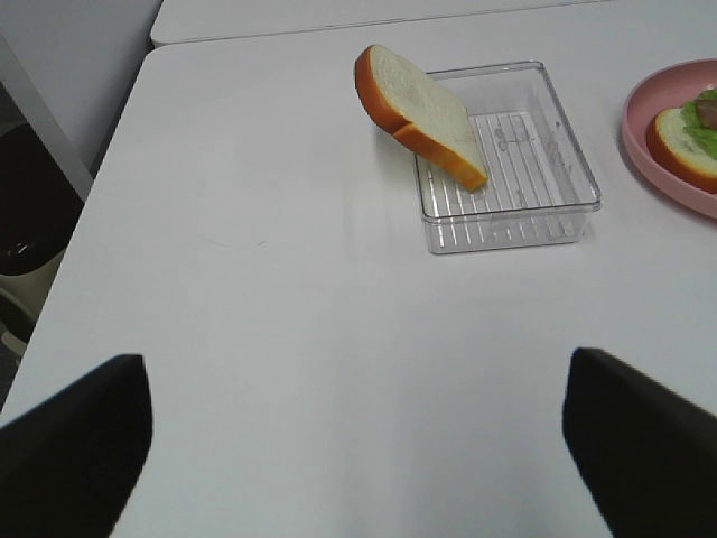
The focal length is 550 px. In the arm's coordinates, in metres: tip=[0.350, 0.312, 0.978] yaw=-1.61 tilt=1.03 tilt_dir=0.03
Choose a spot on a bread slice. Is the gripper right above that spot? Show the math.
Bread slice: pixel (407, 103)
Where the gripper would land: below the picture
Gap right in the picture ≈ 0.026 m
Gap up in the picture ≈ 0.310 m
Picture right, in the arm's axes = (cos(yaw), sin(yaw)) = (cos(-1.61), sin(-1.61)) = (-0.039, -0.999)
Picture up, in the arm's axes = (-sin(yaw), cos(yaw)) = (0.999, -0.039)
Move = gap right × picture right + gap up × picture up = 0.026 × (-0.039, -0.999) + 0.310 × (0.999, -0.039) = (0.309, -0.038) m
Goal = tip + move = (0.350, 0.312) + (0.309, -0.038) = (0.659, 0.274) m
Distance to move = √(0.309² + (-0.038)²) = 0.311 m
Lined up (within 0.02 m)? 0.311 ≥ 0.02, so no
